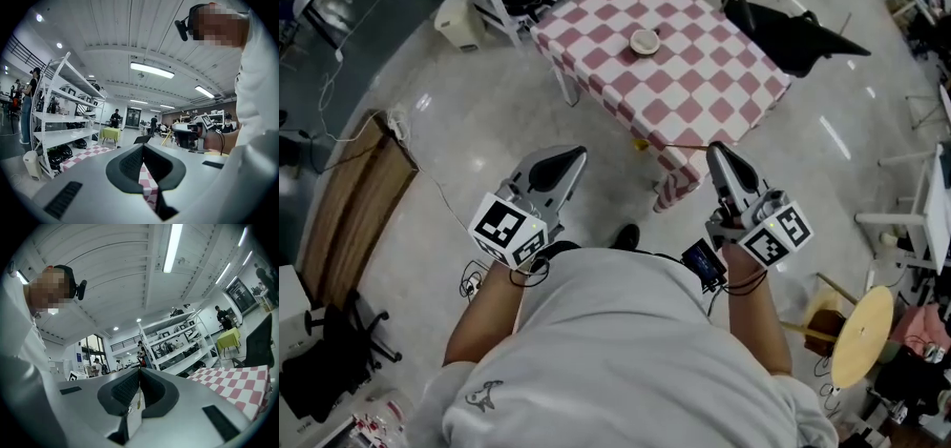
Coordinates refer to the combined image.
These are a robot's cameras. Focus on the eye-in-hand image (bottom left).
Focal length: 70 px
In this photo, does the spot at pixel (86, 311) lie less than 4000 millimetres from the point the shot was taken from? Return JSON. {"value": true}
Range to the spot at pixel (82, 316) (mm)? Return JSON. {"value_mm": 1415}
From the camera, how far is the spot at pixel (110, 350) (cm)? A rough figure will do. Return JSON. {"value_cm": 611}
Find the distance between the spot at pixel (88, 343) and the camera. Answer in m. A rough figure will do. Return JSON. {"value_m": 4.27}
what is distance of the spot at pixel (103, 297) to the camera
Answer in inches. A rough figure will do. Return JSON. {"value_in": 57}
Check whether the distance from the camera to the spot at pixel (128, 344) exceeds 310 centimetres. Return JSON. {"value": true}
